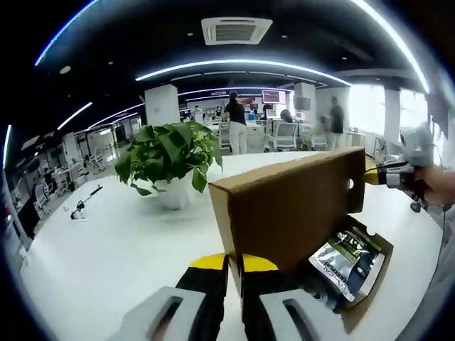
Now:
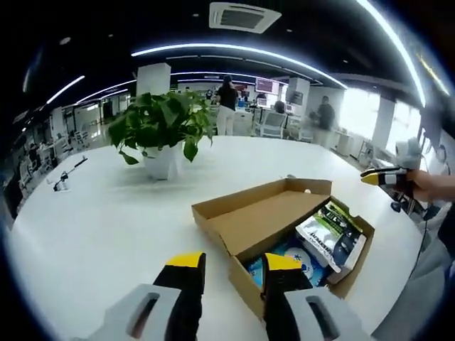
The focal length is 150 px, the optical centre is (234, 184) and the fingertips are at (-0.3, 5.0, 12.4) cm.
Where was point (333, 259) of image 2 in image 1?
[347, 287]
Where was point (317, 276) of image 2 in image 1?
[331, 304]
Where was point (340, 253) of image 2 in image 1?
[356, 279]
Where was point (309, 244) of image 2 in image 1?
[323, 275]
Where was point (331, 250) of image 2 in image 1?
[345, 277]
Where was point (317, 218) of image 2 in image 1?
[332, 244]
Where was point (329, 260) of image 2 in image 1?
[343, 289]
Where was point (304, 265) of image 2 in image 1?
[318, 293]
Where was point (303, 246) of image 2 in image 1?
[319, 274]
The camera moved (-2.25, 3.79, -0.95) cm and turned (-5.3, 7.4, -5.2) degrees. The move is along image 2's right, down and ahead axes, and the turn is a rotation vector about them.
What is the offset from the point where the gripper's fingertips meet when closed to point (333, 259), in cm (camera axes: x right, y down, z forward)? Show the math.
Same point in image 1: (347, 287)
Lens distortion: too large to triangulate
Depth ≈ 19.1 cm
Right of the camera ≈ 16.8 cm
Down from the camera ≈ 12.8 cm
From the fingertips = (right, down, depth) - fingertips = (16.8, 12.8, 19.1) - (-0.3, 5.0, 12.4) = (17.1, 7.8, 6.7) cm
Between the fingers? no
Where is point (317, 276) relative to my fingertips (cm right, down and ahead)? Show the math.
Same point in image 1: (331, 304)
Lens distortion: too large to triangulate
Depth ≈ 20.1 cm
Right of the camera ≈ 14.9 cm
Down from the camera ≈ 16.6 cm
From the fingertips = (right, down, depth) - fingertips = (14.9, 16.6, 20.1) - (-0.3, 5.0, 12.4) = (15.2, 11.6, 7.7) cm
Between the fingers? no
